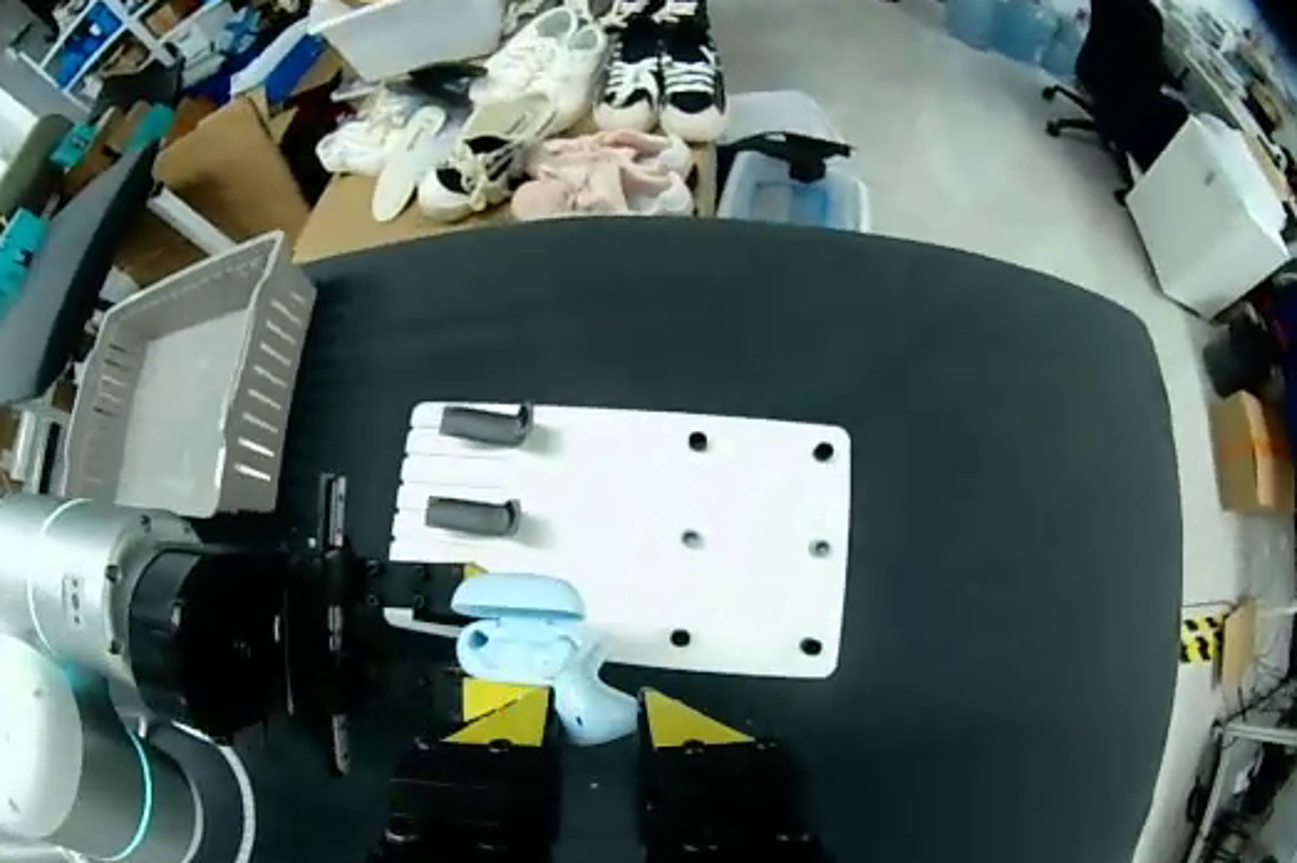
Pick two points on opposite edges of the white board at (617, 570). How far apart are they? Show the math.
Real size ≈ 15.6 cm
Edge pixels: (610, 658), (631, 411)
Size in the image = √((631 - 610)² + (658 - 411)²) = 248 px
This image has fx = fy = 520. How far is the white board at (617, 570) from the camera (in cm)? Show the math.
Depth = focal length × real size / size in the image = 520 × 15.6 / 248 = 32.7 cm
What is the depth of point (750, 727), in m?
0.295
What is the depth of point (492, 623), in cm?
18.9
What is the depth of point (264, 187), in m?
1.060
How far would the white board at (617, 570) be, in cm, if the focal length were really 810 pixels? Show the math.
Depth = focal length × real size / size in the image = 810 × 15.6 / 248 = 51.0 cm
